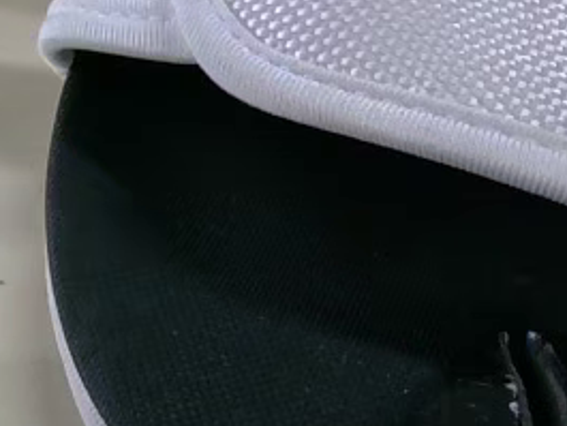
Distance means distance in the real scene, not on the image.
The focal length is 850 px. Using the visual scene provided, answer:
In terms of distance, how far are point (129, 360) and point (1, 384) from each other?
0.03 m

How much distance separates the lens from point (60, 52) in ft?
0.41

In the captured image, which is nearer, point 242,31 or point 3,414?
point 242,31

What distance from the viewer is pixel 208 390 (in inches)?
4.02

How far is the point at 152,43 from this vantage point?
10.8 centimetres

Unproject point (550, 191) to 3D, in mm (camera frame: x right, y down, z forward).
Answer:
(30, -3, 92)

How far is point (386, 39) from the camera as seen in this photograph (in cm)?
9.4

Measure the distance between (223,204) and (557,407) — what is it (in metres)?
0.06

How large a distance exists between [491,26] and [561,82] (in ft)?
0.03

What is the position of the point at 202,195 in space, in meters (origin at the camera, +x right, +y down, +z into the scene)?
(-0.010, -0.002, 0.114)

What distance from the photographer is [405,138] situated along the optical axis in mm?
92

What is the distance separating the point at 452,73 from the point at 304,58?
0.02 meters

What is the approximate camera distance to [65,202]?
0.385 ft

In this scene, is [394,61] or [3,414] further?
[3,414]

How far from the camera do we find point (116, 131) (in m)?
0.12

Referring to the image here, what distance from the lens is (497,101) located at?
92 mm

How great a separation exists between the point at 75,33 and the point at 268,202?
0.03 m

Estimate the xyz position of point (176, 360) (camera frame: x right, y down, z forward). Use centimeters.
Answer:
(-1.3, 1.8, 10.4)

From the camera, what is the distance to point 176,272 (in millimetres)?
110

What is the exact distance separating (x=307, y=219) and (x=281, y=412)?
25 mm
